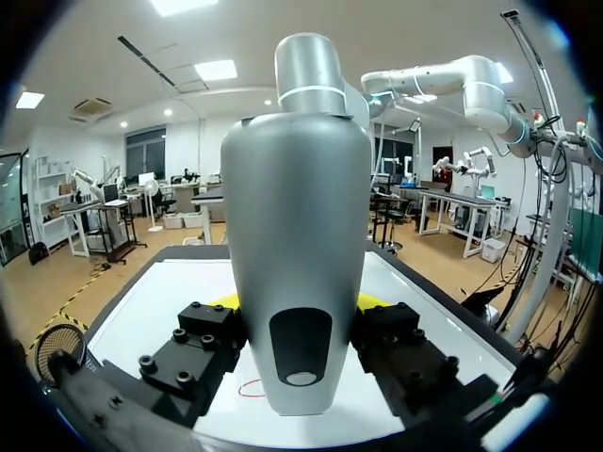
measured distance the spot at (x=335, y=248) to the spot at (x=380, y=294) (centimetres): 31.7
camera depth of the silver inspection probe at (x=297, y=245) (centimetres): 6.4
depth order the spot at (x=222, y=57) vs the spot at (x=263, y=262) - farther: spot at (x=222, y=57)
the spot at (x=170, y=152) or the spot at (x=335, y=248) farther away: spot at (x=170, y=152)
